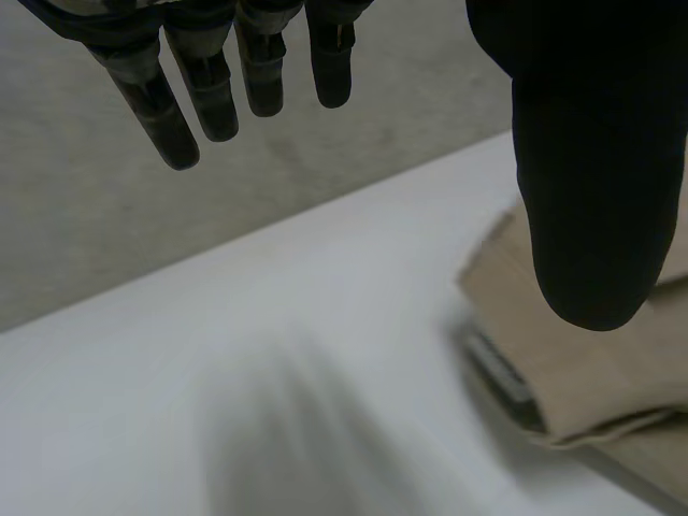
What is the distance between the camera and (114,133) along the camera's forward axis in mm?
544

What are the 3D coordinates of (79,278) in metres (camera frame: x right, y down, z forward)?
(-0.363, 0.024, 0.572)

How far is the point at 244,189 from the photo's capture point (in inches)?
25.07

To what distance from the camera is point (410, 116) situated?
72.2 cm

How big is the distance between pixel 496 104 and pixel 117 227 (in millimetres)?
684

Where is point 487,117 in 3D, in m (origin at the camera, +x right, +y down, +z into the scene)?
(0.269, -0.272, 0.794)

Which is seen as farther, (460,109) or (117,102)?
(460,109)

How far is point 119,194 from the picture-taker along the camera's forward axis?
566 mm

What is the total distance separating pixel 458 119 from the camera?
0.77m

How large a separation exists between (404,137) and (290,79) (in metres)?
0.22

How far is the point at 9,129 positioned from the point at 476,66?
712 millimetres

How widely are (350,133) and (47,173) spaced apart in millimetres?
426

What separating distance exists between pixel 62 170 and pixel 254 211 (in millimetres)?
252

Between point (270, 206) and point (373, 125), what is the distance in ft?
0.72

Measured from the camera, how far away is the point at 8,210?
1.702 feet

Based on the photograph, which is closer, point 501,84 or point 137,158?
point 137,158

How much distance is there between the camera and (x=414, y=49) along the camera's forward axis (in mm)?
692

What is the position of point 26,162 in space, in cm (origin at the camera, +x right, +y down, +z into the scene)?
(-39.1, -12.1, 51.3)

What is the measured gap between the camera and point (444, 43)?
71.2 centimetres

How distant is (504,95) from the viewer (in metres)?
0.80
